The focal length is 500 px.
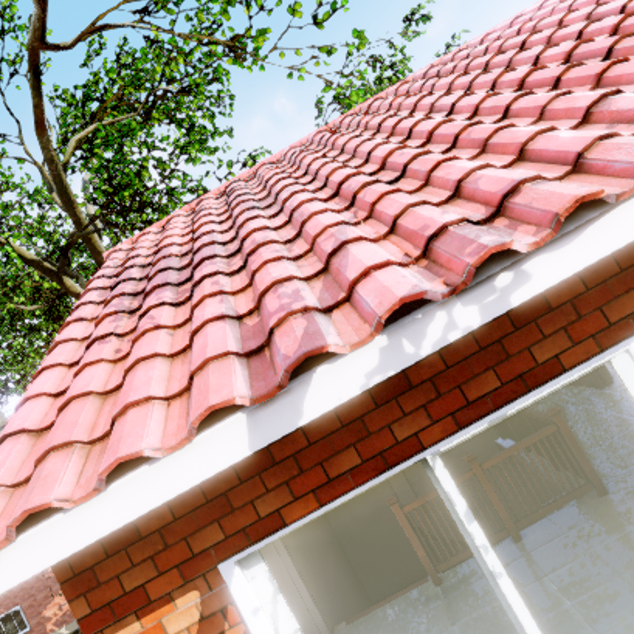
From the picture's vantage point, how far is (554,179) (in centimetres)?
299

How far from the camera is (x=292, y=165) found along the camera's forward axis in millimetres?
6844

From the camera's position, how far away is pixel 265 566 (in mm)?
3243

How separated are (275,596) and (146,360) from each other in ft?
5.81

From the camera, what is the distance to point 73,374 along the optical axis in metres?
3.90

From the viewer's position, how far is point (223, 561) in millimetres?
3161

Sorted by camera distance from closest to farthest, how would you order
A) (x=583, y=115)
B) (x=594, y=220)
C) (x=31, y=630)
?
(x=594, y=220) < (x=583, y=115) < (x=31, y=630)

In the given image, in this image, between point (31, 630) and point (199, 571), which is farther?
point (31, 630)

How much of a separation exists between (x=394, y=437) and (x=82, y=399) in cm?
216

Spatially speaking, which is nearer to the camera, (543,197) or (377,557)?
(543,197)

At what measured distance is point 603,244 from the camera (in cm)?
258

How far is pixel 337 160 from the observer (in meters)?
5.64

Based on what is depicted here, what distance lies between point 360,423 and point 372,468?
0.29 metres

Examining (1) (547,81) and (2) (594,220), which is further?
(1) (547,81)

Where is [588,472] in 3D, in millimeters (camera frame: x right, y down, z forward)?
(3076, 1755, 5855)

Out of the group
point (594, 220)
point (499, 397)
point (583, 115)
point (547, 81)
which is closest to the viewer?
point (594, 220)

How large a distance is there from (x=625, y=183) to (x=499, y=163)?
3.50ft

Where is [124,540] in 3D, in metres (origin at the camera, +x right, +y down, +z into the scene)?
(-1.25, 1.45, 3.21)

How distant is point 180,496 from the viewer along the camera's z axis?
10.5 feet

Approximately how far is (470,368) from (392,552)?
287 inches

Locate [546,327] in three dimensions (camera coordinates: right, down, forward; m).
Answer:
(1.43, 0.06, 3.19)

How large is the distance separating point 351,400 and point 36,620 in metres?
31.6

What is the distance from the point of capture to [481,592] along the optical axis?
5.32 meters
